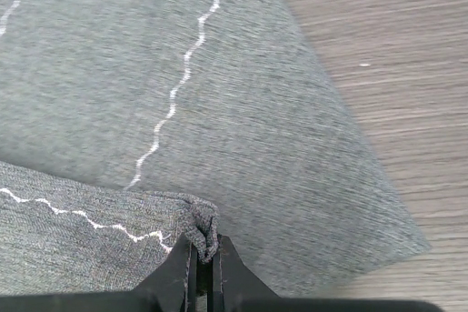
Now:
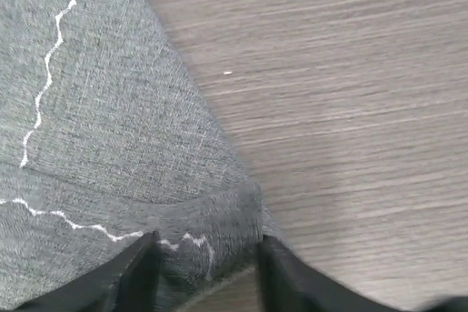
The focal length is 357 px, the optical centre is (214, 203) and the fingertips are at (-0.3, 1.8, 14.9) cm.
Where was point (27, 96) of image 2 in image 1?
[164, 89]
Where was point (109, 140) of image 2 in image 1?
[238, 131]
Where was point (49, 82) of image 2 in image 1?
[186, 77]
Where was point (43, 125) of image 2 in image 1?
[175, 116]
